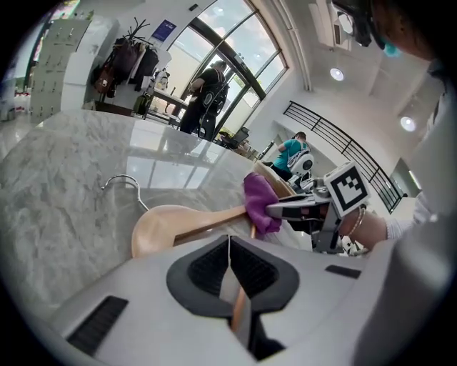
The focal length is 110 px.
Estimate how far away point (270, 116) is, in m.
4.23
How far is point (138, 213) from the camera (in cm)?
10.6
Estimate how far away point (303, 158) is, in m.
1.58
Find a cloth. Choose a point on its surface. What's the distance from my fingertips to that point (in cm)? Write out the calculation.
Where the fingertips would meet: at (235, 231), depth ~ 11.0 cm
Cloth: at (258, 200), depth ~ 23.5 cm
Forward = object depth - fingertip depth = 23.5 - 11.0 = 12.5 cm
Right of the fingertips ~ 6.0 cm
Down from the fingertips ~ -1.2 cm
Total distance = sqrt(forward**2 + right**2 + down**2) = sqrt(12.5**2 + 6.0**2 + (-1.2)**2) = 13.9 cm
